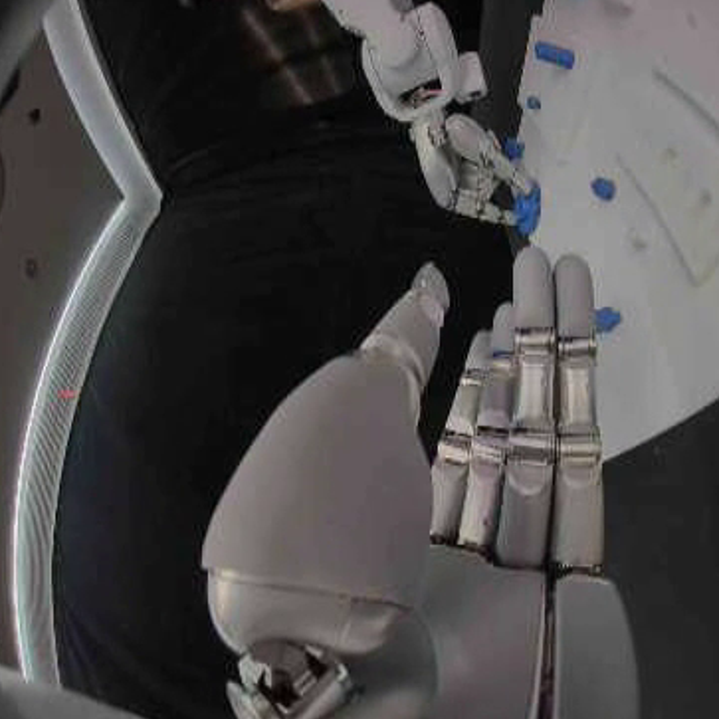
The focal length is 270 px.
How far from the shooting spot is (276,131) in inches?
52.86

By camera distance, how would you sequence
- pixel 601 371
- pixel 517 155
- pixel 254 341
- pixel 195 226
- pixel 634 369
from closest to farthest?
pixel 634 369 < pixel 601 371 < pixel 517 155 < pixel 254 341 < pixel 195 226

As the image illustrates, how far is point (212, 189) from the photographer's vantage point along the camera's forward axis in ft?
4.225

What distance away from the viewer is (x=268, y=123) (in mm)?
1330

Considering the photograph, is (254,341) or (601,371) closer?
(601,371)

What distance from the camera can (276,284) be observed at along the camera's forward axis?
0.940 meters

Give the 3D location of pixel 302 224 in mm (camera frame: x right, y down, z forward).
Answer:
(-240, -437, 1060)

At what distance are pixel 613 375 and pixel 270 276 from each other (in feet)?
3.265

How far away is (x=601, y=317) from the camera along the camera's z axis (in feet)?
0.501

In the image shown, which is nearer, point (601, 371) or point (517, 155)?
point (601, 371)

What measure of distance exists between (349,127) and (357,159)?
0.257 meters

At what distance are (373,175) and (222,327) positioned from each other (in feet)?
2.749

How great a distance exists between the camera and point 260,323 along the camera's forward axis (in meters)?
0.872

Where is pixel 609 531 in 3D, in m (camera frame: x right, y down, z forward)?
(0.213, 0.118, 0.149)

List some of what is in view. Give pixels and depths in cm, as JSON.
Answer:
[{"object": "small blue peg", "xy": [607, 317], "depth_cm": 14.9}]

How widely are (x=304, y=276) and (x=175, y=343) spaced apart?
0.505 m

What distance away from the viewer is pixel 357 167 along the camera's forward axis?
121.7cm

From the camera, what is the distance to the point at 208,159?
52.76 inches
